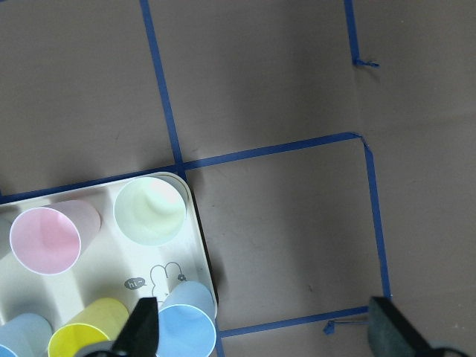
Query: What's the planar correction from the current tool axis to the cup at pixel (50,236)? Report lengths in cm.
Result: It's 24.2 centimetres left and 3.9 centimetres down.
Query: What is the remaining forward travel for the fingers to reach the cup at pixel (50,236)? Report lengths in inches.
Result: Something like 9.8 inches.
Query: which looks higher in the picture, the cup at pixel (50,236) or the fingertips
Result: In the picture, the cup at pixel (50,236) appears higher than the fingertips.
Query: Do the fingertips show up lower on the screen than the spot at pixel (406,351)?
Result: No.
